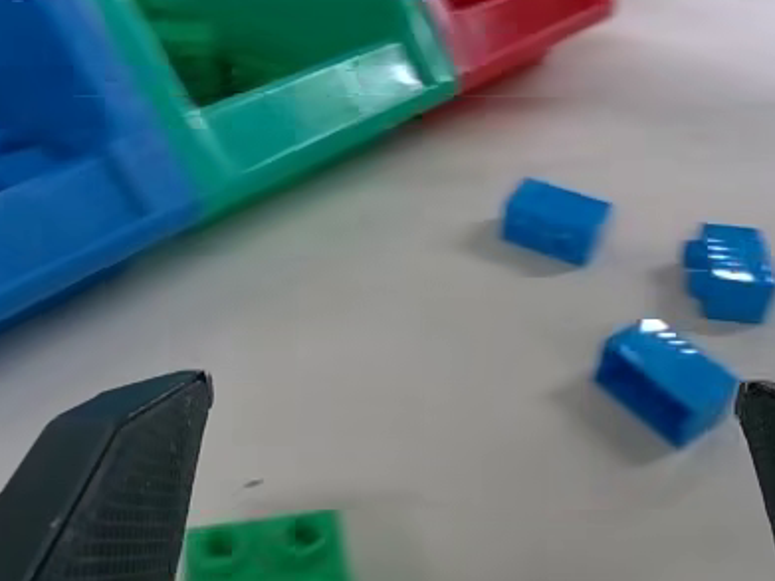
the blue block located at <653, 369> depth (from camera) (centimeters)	20.3
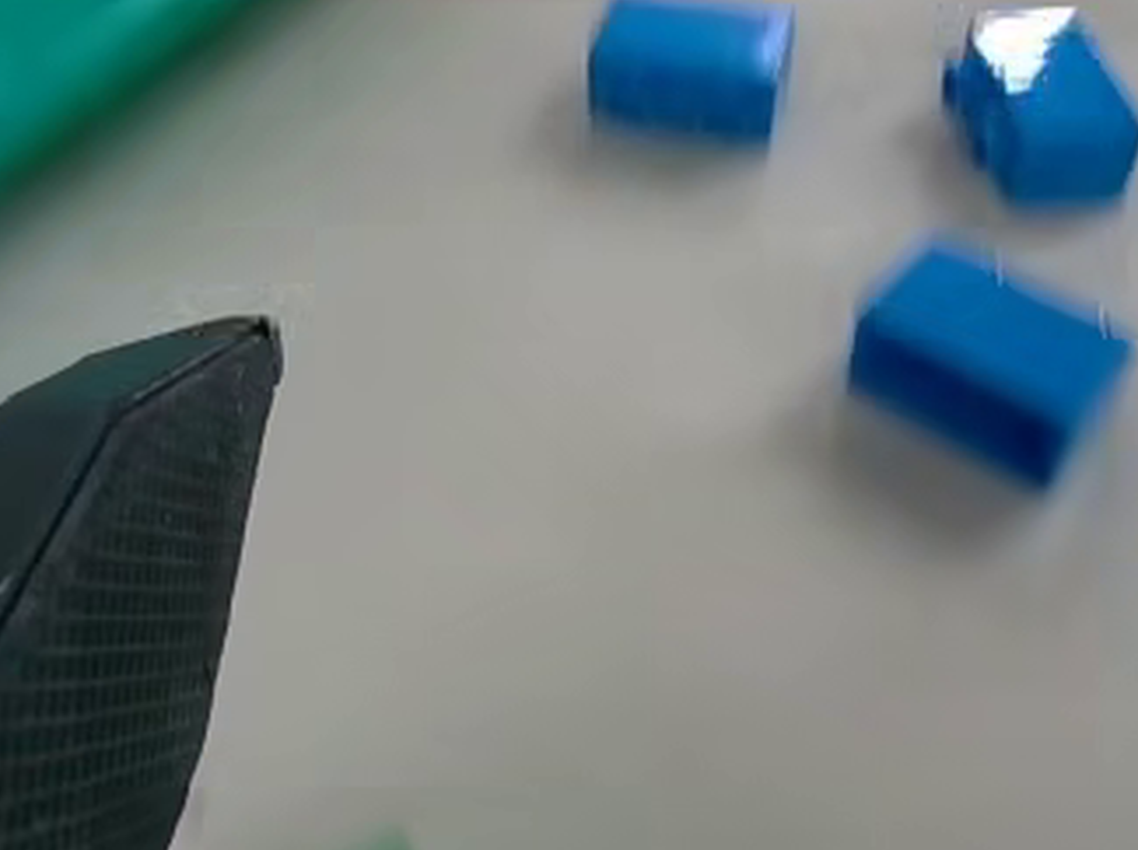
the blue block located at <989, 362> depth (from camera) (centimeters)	17.5
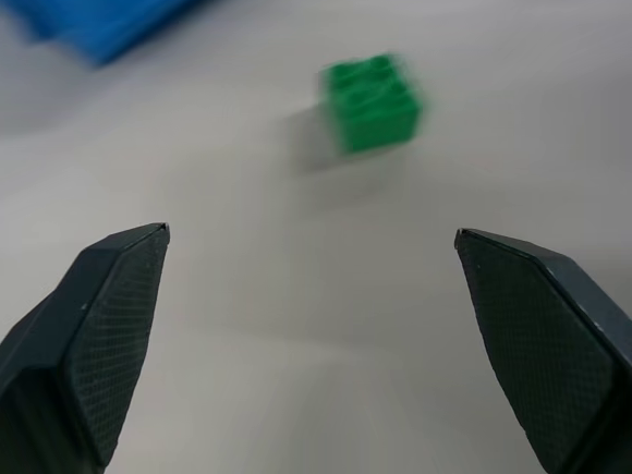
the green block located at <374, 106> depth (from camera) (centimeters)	16.6
